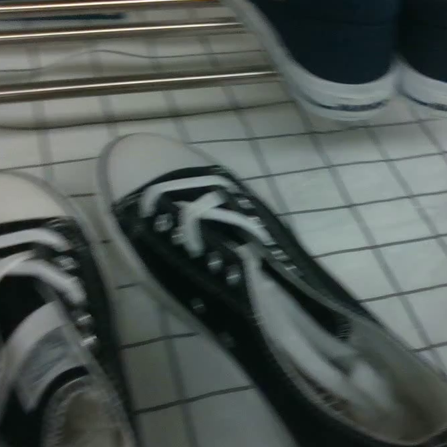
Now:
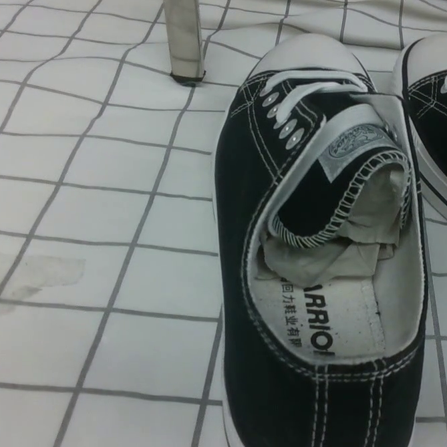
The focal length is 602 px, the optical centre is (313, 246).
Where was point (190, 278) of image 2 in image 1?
out of view
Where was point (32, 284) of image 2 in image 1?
out of view
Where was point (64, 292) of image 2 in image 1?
out of view
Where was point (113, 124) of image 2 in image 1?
out of view
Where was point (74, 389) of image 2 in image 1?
out of view
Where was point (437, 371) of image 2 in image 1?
out of view
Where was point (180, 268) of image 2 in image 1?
out of view
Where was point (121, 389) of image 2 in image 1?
out of view
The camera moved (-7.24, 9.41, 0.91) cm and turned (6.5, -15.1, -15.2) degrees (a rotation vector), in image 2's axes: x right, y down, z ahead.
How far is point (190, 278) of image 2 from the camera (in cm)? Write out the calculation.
Match in image 1: out of view, so can't triangulate
Depth by eye ≈ 27.7 cm
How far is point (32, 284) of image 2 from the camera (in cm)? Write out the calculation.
Match in image 1: out of view, so can't triangulate
Depth by eye ≈ 26.5 cm
